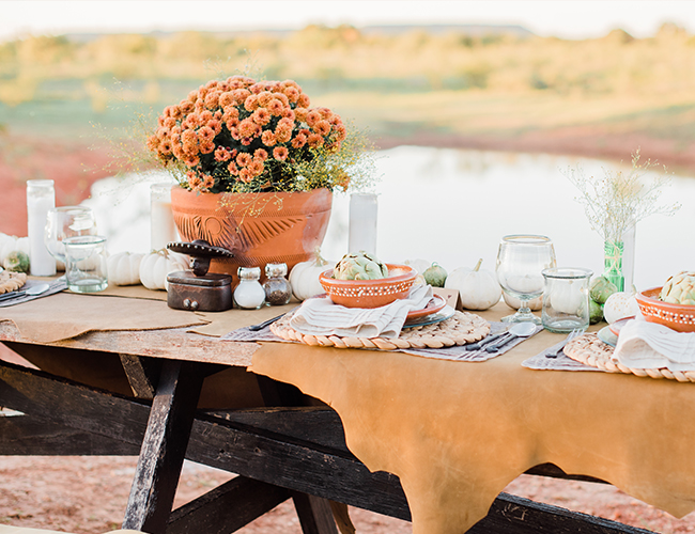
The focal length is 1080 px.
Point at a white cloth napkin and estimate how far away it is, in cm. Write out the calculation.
Position in the image: (358, 316)
Edge pixels: (290, 325), (426, 304)
Apparent span = sqrt((426 - 290)^2 + (325 - 304)^2) = 138 px
True span: about 23.0 cm
Depth = focal length * true span / apparent span = 1080 * 23.0 / 138 = 180.0 cm
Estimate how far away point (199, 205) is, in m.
2.137
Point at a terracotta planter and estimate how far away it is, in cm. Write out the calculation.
Position in the image: (255, 225)
Edge pixels: (175, 221), (325, 228)
Apparent span = sqrt((325 - 175)^2 + (228 - 221)^2) = 150 px
True span: about 29.7 cm
Depth = focal length * true span / apparent span = 1080 * 29.7 / 150 = 213.8 cm
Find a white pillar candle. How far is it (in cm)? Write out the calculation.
Position in the image: (39, 225)
Edge pixels: (39, 179), (41, 276)
Apparent span = sqrt((41 - 39)^2 + (276 - 179)^2) = 97 px
True span: about 21.4 cm
Depth = focal length * true span / apparent span = 1080 * 21.4 / 97 = 238.3 cm
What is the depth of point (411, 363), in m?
1.708
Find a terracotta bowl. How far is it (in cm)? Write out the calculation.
Position in the image: (370, 287)
Edge pixels: (326, 292), (414, 281)
Apparent span = sqrt((414 - 326)^2 + (292 - 281)^2) = 89 px
True span: about 15.0 cm
Depth = focal length * true span / apparent span = 1080 * 15.0 / 89 = 182.0 cm
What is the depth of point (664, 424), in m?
1.551
